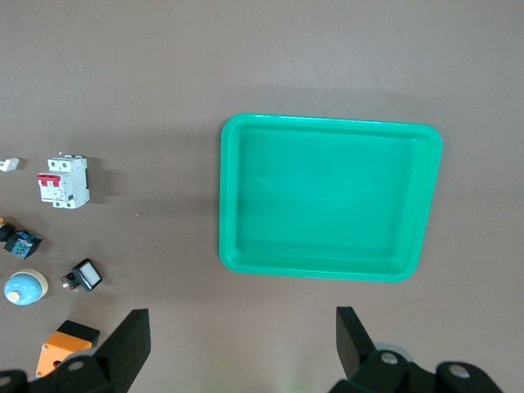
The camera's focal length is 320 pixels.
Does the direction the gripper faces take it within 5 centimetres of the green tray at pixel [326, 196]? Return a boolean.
false
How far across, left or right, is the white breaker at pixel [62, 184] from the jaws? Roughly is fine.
left: 28 centimetres
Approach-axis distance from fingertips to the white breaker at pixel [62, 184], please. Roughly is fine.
31 centimetres
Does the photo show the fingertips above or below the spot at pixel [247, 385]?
above
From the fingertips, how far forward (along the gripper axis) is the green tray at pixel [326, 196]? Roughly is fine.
36 centimetres
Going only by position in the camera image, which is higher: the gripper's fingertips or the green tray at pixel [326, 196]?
the green tray at pixel [326, 196]
